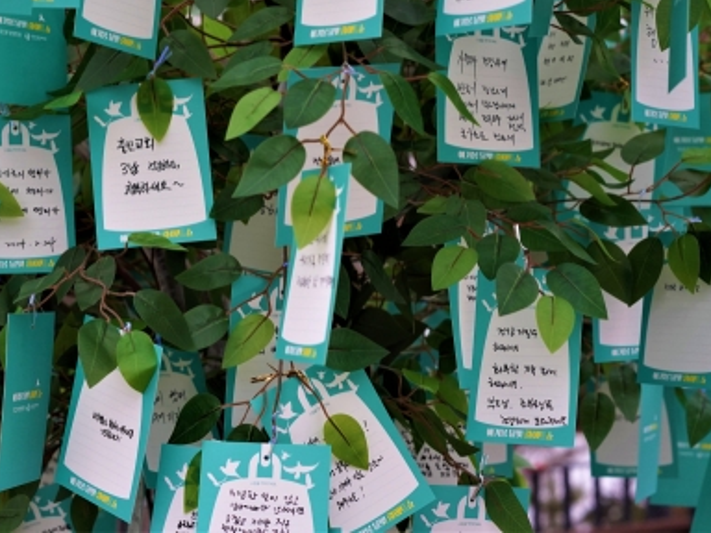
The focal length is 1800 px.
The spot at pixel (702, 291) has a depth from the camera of one hundred fifty-one centimetres.
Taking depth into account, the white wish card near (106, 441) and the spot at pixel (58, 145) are twenty-four centimetres apart.
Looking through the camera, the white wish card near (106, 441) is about one hundred thirty-six centimetres away.
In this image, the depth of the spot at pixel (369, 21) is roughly one hundred twenty-six centimetres.
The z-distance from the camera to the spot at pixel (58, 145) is one hundred forty-five centimetres.
